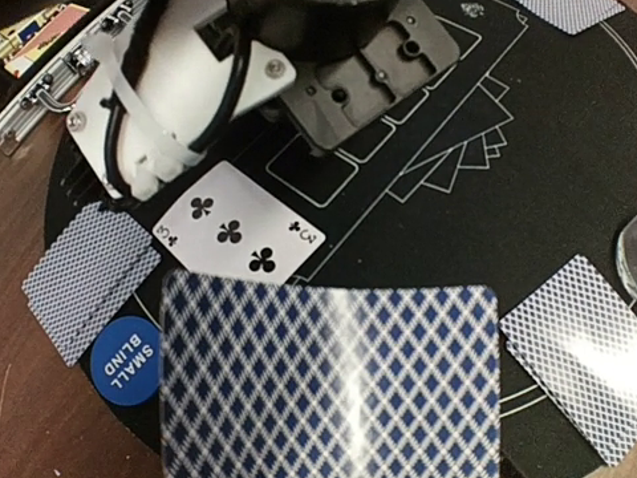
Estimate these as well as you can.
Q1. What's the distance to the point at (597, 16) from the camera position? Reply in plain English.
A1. 0.276 m.

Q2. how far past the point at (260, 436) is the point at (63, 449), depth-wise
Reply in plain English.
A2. The gap is 0.143 m.

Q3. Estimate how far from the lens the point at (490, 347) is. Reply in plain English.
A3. Estimated at 0.072 m.

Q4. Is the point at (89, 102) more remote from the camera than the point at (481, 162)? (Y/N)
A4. N

